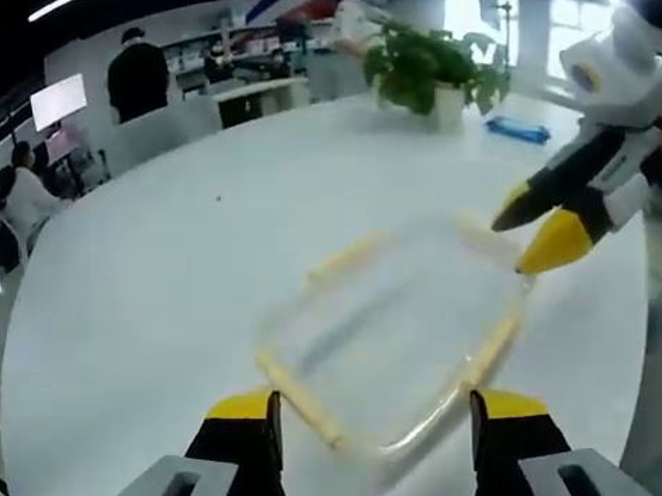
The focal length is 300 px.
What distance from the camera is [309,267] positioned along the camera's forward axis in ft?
1.09

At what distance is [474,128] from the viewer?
709 mm

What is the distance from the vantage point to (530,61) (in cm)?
302.5

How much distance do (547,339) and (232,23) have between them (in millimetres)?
5379

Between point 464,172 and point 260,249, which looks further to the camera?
point 464,172

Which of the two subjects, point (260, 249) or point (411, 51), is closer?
point (260, 249)

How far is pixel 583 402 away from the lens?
0.14 m

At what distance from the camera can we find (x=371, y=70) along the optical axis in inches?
26.23

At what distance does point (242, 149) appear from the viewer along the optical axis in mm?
740

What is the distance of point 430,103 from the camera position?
634mm

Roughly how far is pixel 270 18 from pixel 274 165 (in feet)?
15.56

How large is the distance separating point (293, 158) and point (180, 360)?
482mm

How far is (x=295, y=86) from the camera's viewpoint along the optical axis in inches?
110.82

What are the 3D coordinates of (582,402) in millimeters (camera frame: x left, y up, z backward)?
(-187, -120, -144)

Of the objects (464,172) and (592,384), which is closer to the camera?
(592,384)

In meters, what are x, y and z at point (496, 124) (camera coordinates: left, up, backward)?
(-0.424, 0.334, -0.650)

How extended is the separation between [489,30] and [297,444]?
8.199 ft

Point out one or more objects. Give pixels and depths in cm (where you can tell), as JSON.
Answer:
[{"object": "plant", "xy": [430, 68], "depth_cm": 58.1}, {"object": "clear container", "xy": [388, 337]}, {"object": "white table", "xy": [170, 295], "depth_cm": 32.3}]
